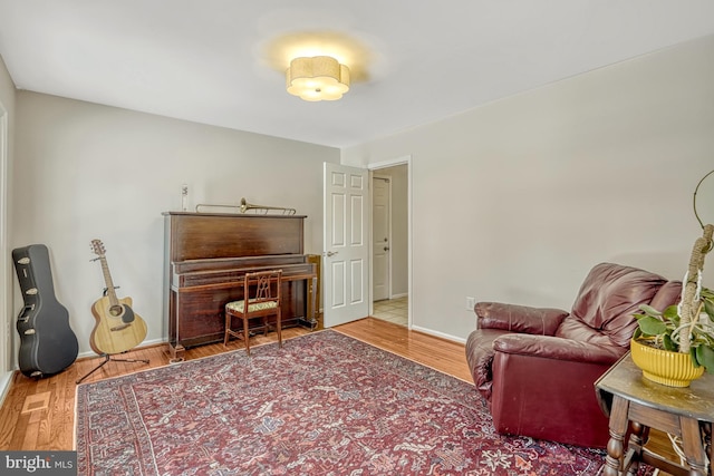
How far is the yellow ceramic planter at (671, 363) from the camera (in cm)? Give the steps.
Edge pixels: (630, 353), (703, 373)
Actual size ≈ 28.3 cm
Size in pixels = √((703 - 630)² + (373 - 353)²) = 76 px
Focal length ≈ 350 px
Depth = focal length · actual size / size in pixels = 350 · 28.3 / 76 = 130.3 cm
